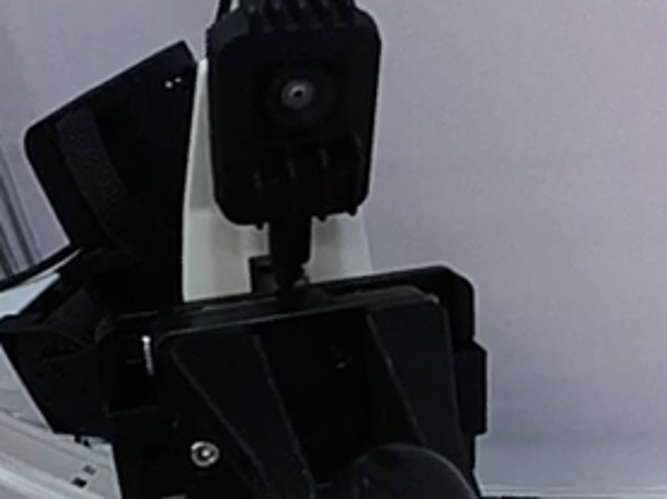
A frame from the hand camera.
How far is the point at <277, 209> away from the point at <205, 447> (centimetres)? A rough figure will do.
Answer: 6 cm
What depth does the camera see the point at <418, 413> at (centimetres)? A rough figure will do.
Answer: 17 cm
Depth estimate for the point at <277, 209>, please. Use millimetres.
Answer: 187 mm
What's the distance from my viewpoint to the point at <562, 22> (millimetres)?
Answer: 437 mm
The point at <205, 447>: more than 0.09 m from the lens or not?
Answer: yes
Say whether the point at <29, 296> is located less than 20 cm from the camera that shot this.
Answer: no
